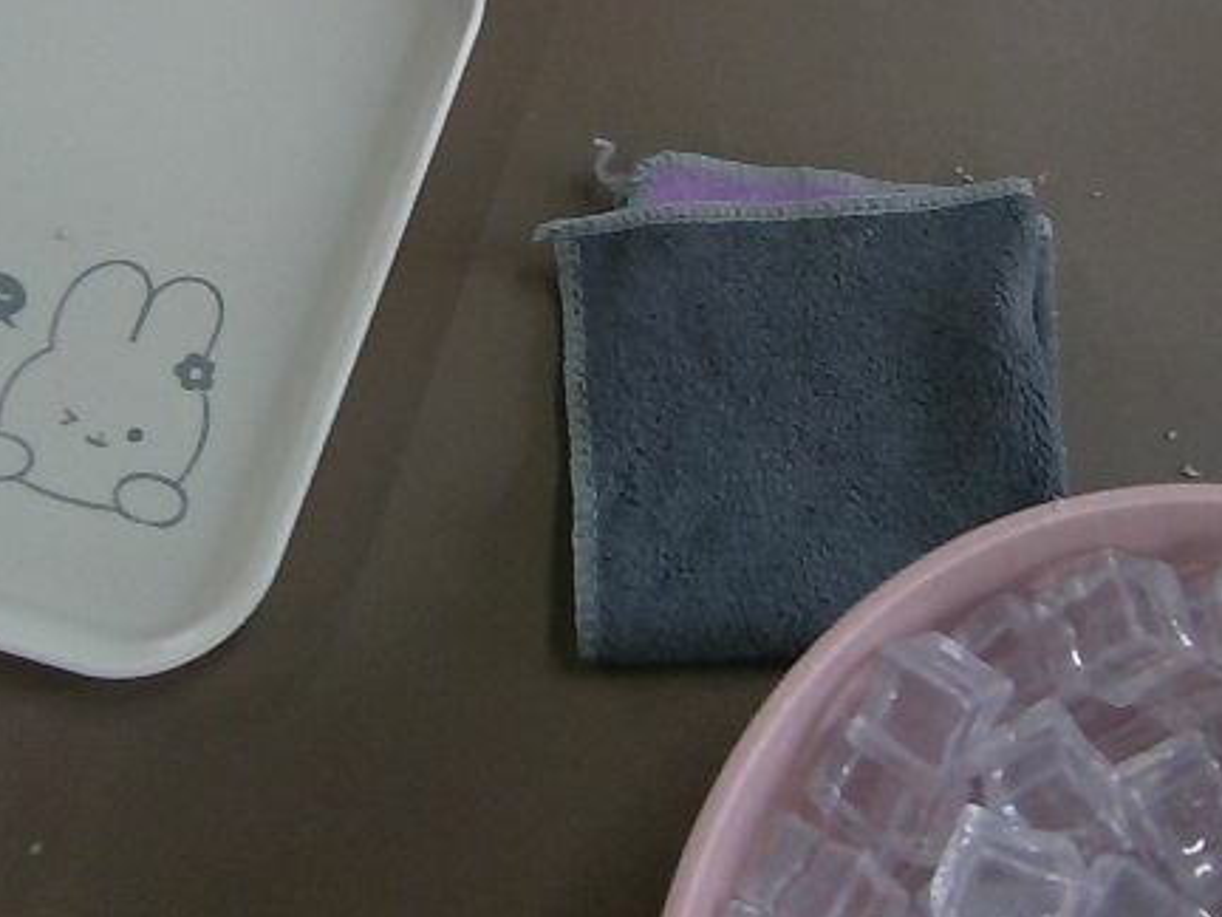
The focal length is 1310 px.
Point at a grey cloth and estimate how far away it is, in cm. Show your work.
Pixel: (810, 380)
Endpoints: (571, 415), (1057, 389)
Size in pixels = sqrt((1057 - 571)^2 + (415 - 389)^2) = 487 px
True size: about 12.6 cm
Distance = focal length * true size / size in pixels = 1310 * 12.6 / 487 = 33.9 cm
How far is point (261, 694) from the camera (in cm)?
30.8
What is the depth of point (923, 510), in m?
0.32
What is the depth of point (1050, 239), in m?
0.36
